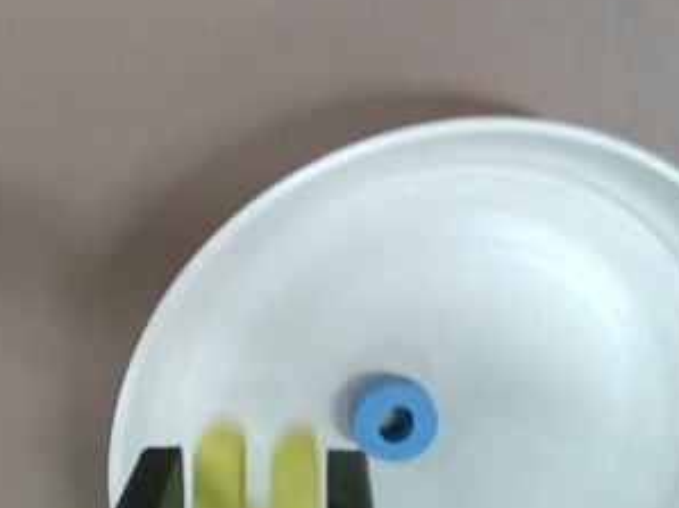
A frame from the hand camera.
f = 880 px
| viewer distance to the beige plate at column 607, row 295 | 26 cm |
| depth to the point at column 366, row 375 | 26 cm |
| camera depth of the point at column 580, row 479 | 28 cm |
